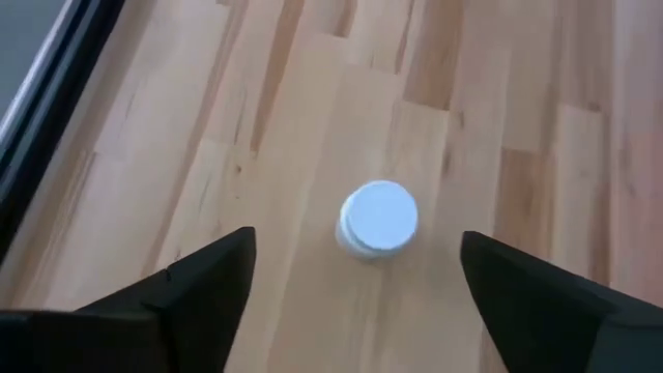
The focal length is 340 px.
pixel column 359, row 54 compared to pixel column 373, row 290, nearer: pixel column 373, row 290
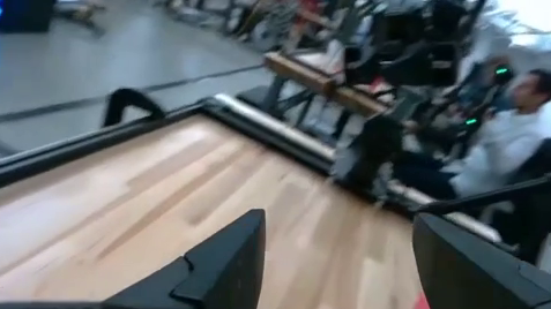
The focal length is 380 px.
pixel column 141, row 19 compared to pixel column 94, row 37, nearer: pixel column 94, row 37
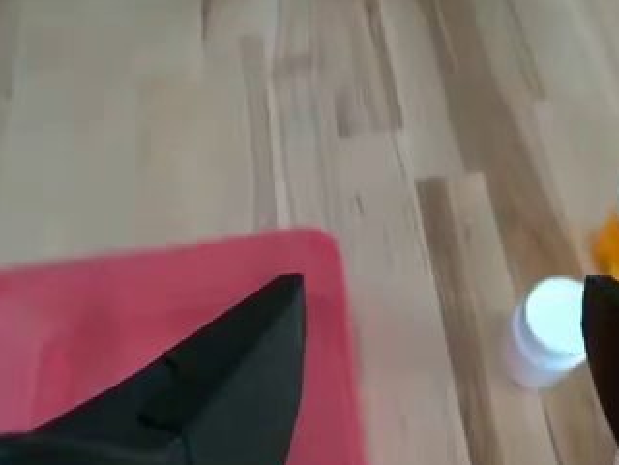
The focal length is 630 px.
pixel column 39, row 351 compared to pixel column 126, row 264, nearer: pixel column 126, row 264
